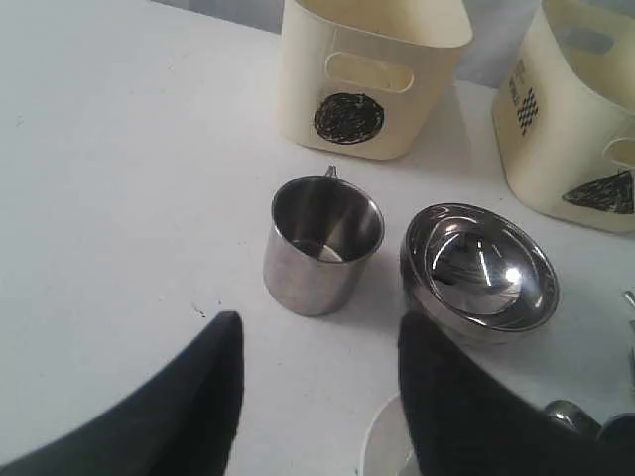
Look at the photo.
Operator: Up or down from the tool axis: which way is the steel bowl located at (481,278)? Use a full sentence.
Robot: For pointing at the steel bowl located at (481,278), the required vertical shift in the gripper frame is down.
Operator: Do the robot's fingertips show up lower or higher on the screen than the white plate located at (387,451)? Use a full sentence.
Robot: The robot's fingertips are higher in the 2D image.
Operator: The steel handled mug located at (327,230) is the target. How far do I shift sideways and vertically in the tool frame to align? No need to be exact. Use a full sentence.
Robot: To line the gripper up with the steel handled mug located at (327,230) in its own frame, it should move 1 centimeter to the right and 8 centimeters down.
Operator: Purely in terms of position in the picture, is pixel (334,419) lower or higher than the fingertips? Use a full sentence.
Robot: Pixel (334,419) is lower in the picture.
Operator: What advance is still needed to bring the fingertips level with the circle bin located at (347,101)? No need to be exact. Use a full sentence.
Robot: Ignoring sideways offset, the circle bin located at (347,101) is ahead of the fingertips along the approach axis by 37 centimeters.
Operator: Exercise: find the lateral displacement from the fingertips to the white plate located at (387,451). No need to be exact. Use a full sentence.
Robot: The TCP must translate sideways to align with the white plate located at (387,451), by 4 centimeters to the right.
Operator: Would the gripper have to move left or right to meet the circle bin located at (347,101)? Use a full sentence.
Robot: With respect to the fingers, the circle bin located at (347,101) is located on the right.
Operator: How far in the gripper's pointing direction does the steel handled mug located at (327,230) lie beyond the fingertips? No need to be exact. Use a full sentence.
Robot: Projected onto the approach axis, the distance from the fingertips to the steel handled mug located at (327,230) comes to 28 centimeters.
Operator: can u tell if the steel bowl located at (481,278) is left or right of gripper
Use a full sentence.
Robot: The side of the gripper that the steel bowl located at (481,278) is on is the right.
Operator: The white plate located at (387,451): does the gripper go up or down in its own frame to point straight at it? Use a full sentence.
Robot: In the tool frame, the vertical direction toward the white plate located at (387,451) is down.
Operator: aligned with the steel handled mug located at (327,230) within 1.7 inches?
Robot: No
